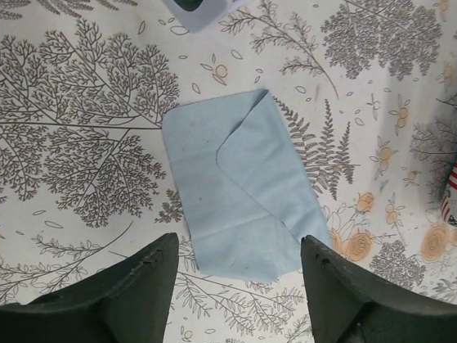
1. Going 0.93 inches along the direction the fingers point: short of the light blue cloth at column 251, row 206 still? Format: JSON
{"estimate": true}
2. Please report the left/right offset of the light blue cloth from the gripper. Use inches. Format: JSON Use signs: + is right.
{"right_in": 0.3}
